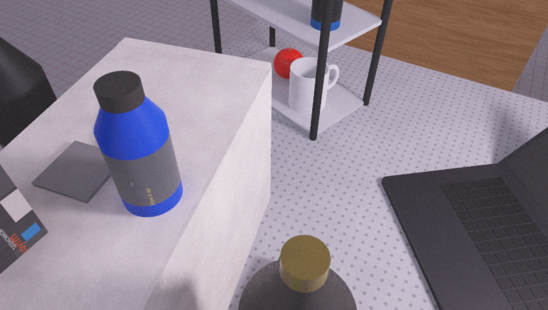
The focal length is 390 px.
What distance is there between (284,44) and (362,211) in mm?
531

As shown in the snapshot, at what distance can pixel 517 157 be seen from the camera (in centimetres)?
67.9

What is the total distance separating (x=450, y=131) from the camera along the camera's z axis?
778 mm

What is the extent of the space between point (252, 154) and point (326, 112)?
36.3cm

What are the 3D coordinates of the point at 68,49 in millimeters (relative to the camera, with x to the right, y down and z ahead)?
(-1136, -585, 2186)

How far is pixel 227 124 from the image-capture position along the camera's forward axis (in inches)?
15.87

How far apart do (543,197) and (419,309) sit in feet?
0.95

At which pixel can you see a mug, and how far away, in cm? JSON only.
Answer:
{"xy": [306, 86], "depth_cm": 74.7}

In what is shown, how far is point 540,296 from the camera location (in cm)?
52.9

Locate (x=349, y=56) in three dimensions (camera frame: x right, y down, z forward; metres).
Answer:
(0.185, -0.240, 0.963)

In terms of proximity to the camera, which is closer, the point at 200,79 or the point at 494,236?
the point at 200,79

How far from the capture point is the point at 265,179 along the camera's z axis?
589 millimetres

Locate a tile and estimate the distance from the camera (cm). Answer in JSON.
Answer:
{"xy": [75, 173], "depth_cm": 34.9}

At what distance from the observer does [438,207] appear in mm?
632

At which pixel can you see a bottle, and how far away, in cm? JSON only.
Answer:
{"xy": [136, 145], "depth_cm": 26.7}

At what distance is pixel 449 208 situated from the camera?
0.63m

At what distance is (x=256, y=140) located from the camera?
0.48 m

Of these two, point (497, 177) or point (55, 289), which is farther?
point (497, 177)

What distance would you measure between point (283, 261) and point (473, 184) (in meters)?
0.55

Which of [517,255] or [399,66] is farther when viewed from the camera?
[399,66]
